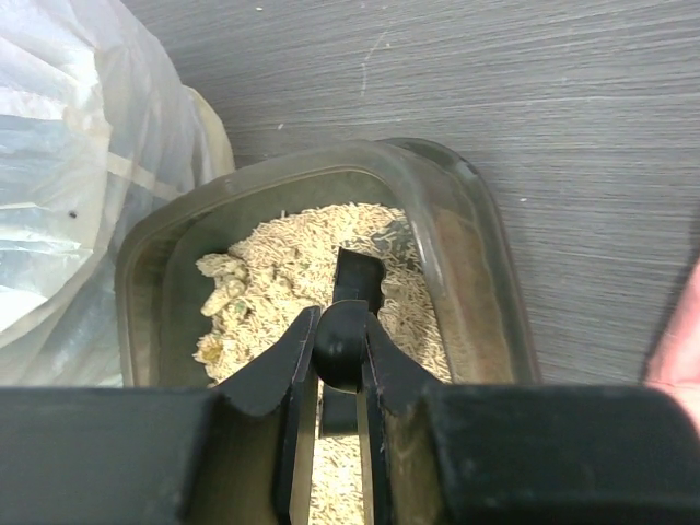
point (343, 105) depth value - 13.6 inches.
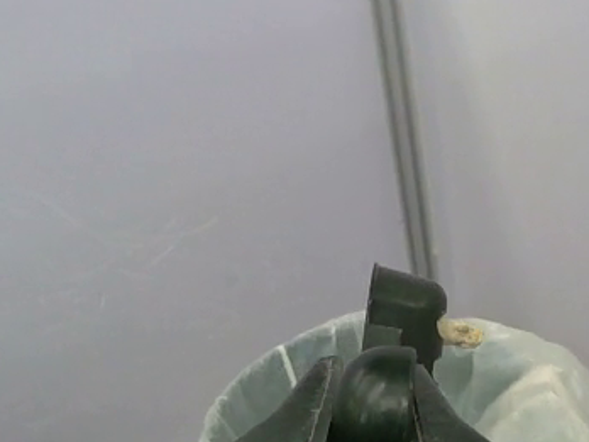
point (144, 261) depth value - 30.7 inches.
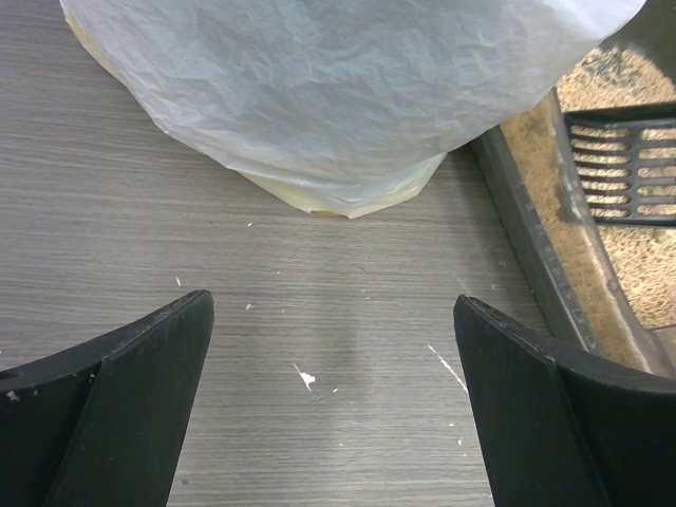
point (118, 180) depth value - 12.5 inches.
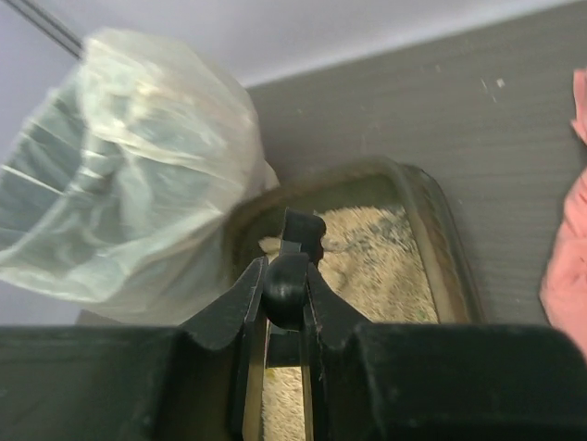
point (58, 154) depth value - 18.2 inches.
